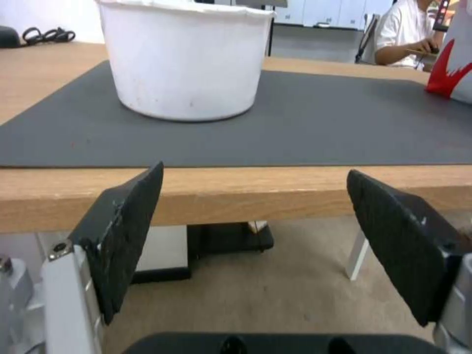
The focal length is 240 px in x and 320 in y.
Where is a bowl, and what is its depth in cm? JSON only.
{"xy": [185, 59], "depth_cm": 25.1}
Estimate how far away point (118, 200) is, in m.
0.09
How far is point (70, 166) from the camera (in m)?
0.21
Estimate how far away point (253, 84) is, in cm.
31.8
